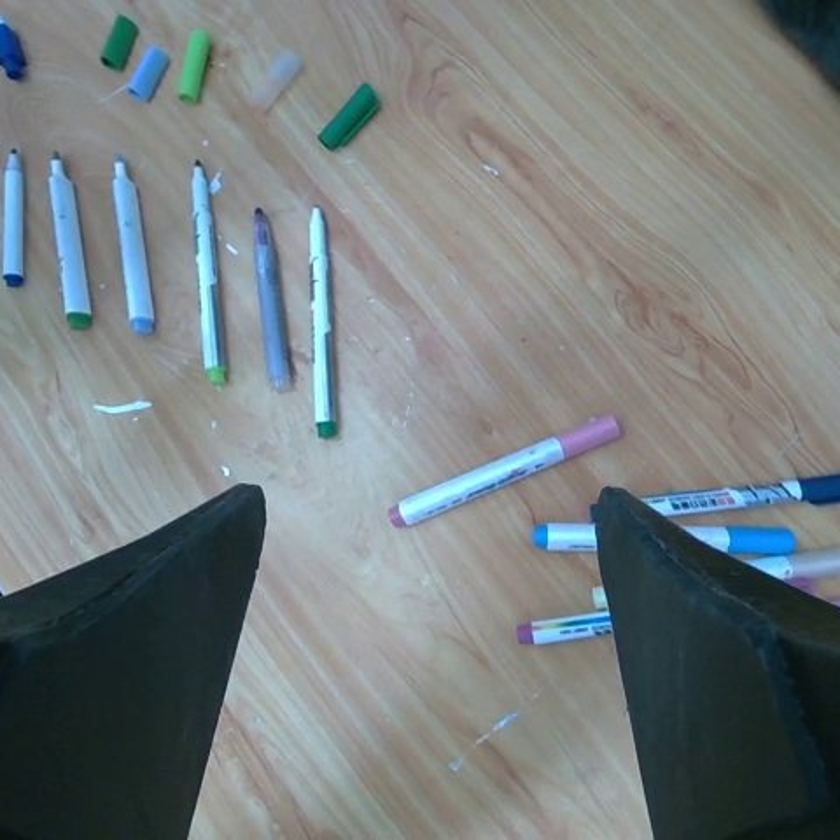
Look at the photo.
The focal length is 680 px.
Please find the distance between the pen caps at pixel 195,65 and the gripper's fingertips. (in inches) 14.4 inches in a straight line.
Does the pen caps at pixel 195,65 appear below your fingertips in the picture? No.
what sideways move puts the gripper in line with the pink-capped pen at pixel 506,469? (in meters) 0.031 meters to the right, roughly.
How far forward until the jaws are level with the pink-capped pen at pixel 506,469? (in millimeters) About 118 millimeters.
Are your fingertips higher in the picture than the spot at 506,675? Yes.
